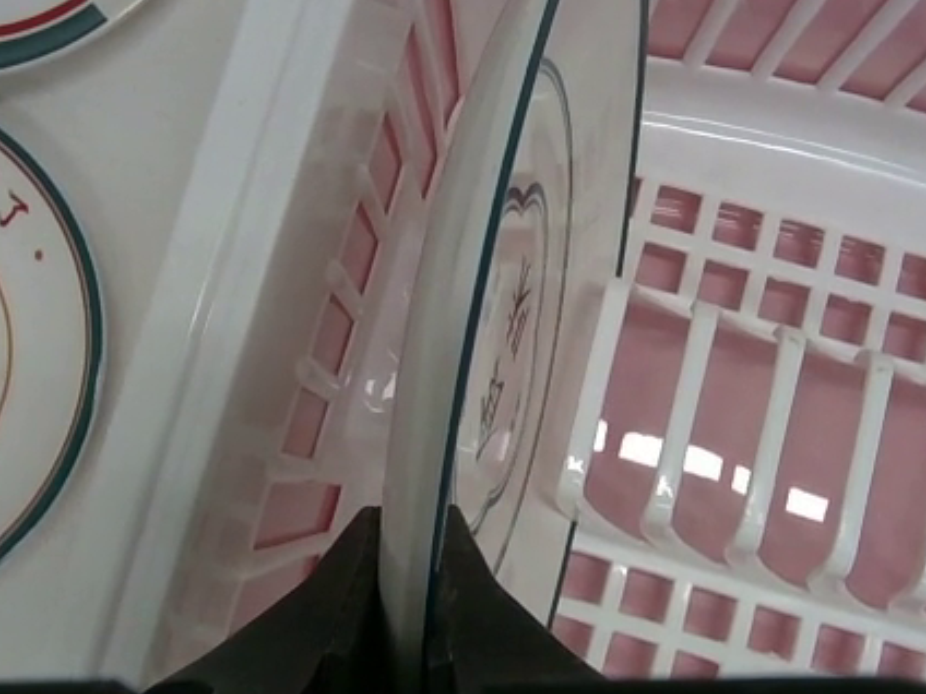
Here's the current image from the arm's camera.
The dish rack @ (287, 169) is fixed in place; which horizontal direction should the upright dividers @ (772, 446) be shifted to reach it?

Left

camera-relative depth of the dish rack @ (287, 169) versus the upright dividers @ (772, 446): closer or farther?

Closer

